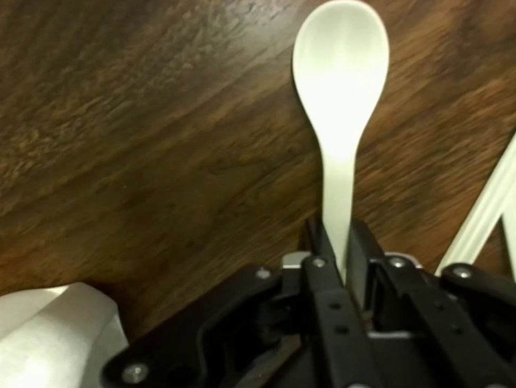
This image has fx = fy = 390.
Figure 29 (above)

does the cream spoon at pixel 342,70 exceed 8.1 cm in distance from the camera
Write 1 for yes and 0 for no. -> 1
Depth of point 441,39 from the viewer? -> roughly 15.6 cm
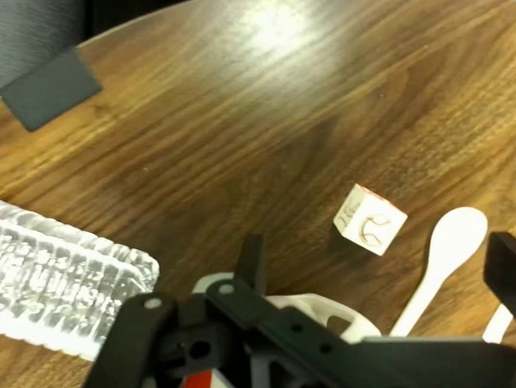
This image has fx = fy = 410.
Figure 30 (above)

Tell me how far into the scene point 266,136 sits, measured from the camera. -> roughly 25.9 cm
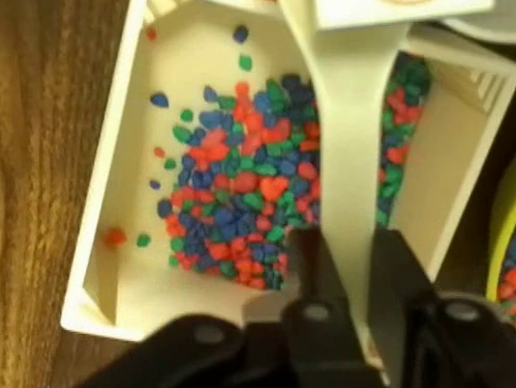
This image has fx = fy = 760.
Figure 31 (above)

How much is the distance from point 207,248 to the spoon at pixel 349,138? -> roughly 18.3 cm
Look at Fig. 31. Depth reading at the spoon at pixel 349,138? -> roughly 15.5 cm
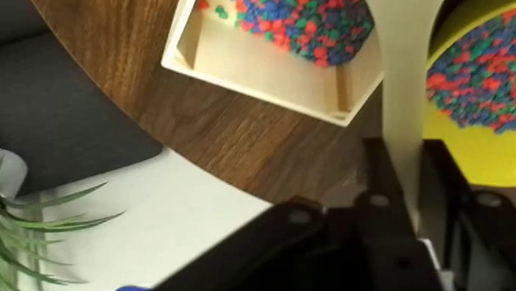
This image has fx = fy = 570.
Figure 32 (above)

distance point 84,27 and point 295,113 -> roughly 17.7 cm
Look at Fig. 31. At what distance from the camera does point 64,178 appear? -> roughly 31.6 cm
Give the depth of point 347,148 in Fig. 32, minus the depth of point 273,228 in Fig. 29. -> 33.0 cm
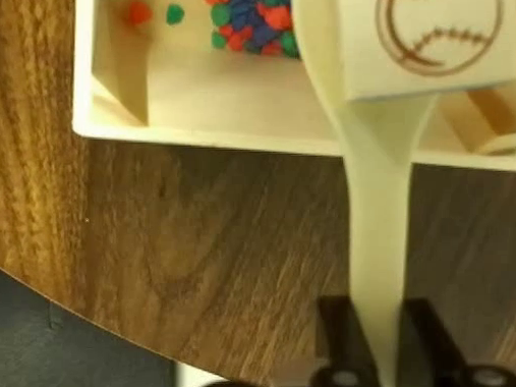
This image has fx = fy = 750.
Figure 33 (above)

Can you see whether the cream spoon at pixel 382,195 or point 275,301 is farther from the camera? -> point 275,301
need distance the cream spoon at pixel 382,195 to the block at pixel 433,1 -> roughly 4.2 cm
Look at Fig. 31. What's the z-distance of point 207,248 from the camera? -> roughly 33.1 cm
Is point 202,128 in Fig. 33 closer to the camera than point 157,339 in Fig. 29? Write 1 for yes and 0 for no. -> 0
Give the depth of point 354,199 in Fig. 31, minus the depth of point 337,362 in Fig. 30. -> 8.2 cm
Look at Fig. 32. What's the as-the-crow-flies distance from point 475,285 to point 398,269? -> roughly 3.2 cm
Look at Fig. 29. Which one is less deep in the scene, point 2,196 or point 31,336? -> point 31,336
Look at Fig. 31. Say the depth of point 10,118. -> roughly 30.3 cm
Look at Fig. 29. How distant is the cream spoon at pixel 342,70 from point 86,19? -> roughly 10.1 cm
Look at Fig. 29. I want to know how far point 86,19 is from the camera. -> roughly 15.4 cm
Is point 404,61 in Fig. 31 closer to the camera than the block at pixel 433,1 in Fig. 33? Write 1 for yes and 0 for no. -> 0
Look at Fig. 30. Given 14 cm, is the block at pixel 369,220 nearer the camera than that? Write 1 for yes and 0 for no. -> 0
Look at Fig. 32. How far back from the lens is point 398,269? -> roughly 9.6 cm
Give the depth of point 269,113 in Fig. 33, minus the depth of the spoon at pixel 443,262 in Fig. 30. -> -6.0 cm
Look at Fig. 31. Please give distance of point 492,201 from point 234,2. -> roughly 16.9 cm
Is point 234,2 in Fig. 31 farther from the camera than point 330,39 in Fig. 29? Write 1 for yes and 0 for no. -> 1
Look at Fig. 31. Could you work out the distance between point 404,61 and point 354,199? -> roughly 15.9 cm
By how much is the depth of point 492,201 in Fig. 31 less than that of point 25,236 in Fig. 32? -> 85.0 cm
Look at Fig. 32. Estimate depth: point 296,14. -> roughly 38.4 cm
